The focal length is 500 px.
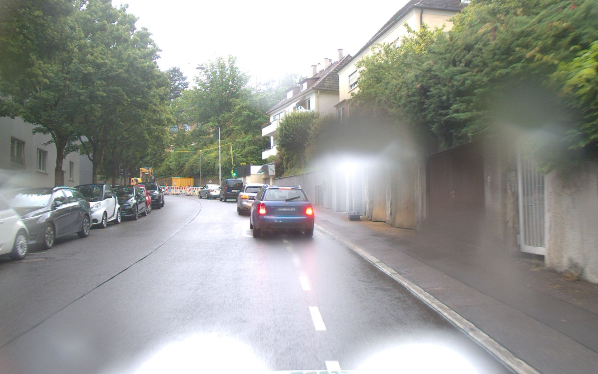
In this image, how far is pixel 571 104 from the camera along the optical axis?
651cm

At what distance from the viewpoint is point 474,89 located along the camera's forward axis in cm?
917

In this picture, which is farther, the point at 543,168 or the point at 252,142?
the point at 252,142

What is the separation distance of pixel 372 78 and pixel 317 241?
589 cm

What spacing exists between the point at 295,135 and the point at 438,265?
31.7 metres

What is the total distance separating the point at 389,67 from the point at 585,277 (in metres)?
8.63

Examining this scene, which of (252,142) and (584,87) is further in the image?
(252,142)

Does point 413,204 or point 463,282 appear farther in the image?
point 413,204

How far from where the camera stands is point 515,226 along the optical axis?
30.4 feet

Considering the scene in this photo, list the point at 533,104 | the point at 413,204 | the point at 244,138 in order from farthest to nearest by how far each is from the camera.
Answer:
the point at 244,138 → the point at 413,204 → the point at 533,104

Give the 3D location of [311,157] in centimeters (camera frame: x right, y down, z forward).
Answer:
(55, -179, 3640)

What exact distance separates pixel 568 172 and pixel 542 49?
2039 millimetres

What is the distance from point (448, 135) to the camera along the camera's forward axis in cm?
1049

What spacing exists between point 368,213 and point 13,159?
18.2 m

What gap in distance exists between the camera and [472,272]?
323 inches

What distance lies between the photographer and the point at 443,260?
9.40 metres

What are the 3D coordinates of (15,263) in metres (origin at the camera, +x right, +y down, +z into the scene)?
(-5.91, 1.56, 10.31)

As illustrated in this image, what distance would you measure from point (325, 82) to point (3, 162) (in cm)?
3475

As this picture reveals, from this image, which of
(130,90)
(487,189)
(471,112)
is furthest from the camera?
(130,90)

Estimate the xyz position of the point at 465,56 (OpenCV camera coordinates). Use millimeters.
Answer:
(3037, -2279, 9452)

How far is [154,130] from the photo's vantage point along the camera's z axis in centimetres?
3239

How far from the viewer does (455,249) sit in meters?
10.6

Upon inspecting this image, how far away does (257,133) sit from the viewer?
70707mm
